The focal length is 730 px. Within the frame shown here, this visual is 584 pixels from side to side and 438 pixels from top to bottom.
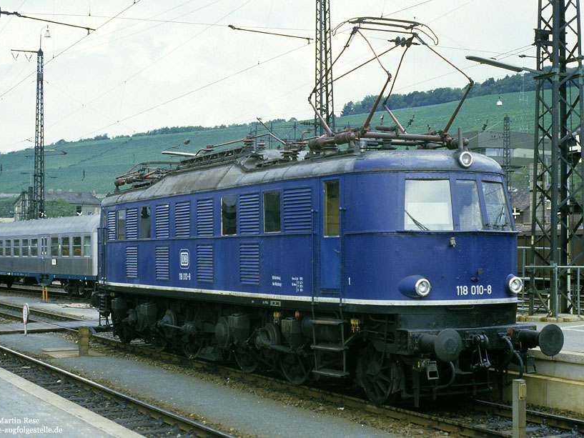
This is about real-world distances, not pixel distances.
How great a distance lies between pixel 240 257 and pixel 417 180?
4032mm

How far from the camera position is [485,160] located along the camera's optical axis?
11118mm

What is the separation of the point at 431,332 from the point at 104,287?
37.7 feet

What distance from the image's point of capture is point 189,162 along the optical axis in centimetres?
1653

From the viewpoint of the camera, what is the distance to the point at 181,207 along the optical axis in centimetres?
1534

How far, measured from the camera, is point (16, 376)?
13001mm

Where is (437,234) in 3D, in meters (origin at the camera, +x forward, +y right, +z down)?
(10.23, 2.03, 0.21)

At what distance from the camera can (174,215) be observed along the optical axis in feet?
51.5

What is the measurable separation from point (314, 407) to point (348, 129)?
171 inches

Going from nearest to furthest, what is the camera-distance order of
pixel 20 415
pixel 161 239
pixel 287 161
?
pixel 20 415 < pixel 287 161 < pixel 161 239

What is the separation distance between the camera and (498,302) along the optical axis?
10.5 metres

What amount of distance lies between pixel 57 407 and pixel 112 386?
9.96 ft

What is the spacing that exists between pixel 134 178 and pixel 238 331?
7.09m

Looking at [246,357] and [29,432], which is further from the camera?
[246,357]

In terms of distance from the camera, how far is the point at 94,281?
107ft

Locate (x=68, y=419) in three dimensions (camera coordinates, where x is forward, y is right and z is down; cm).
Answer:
(946, -287, 258)

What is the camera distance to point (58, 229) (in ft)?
118

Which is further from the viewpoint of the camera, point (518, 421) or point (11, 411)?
point (11, 411)

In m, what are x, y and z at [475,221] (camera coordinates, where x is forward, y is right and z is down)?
(10.56, 2.66, 0.04)

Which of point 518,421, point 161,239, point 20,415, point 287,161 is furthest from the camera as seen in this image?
point 161,239

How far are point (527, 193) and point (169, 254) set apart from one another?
64.5 m

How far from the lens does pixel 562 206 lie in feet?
62.4

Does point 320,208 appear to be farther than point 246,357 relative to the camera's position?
No
